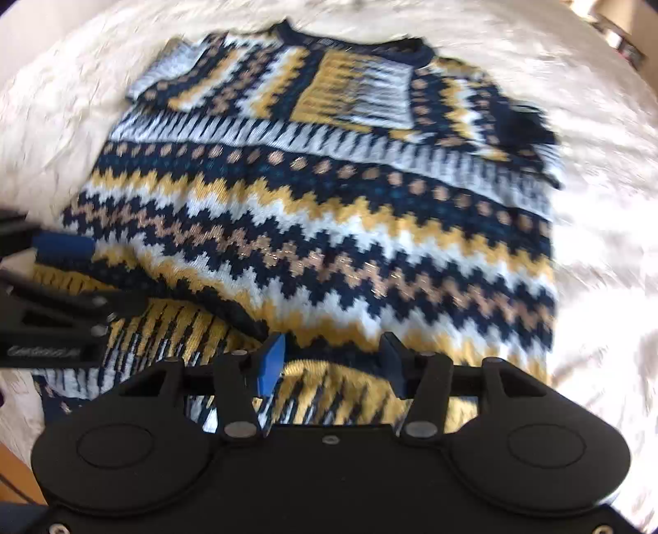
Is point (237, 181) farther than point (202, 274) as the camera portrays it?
Yes

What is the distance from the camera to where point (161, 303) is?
0.170 meters

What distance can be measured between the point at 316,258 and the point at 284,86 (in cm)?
17.7

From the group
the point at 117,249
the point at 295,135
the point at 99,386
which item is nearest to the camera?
the point at 99,386

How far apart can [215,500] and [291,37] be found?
39.7 cm

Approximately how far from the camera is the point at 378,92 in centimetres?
24.6

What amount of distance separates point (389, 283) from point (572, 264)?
6.30 inches

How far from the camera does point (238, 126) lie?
22.4 cm

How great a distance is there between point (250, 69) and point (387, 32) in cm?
20.8

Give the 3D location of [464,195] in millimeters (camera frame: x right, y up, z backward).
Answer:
(93, 51, -200)

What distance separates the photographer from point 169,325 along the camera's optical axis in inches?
6.42

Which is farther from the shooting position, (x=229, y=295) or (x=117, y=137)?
(x=117, y=137)

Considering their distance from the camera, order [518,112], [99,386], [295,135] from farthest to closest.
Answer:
[518,112]
[295,135]
[99,386]

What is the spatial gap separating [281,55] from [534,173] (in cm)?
27.3

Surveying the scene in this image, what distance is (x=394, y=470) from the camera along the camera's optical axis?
0.045 m

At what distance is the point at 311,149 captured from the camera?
8.43 inches

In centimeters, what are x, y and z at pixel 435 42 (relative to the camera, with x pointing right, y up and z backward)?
(14.0, 30.7, -31.7)

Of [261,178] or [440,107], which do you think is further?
[440,107]

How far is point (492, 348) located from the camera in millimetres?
161

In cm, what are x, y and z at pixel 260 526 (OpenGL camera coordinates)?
(-1.1, -3.9, -3.3)

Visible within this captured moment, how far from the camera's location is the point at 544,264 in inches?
7.12

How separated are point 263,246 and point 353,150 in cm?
9.8

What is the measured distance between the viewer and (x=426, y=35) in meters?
0.326
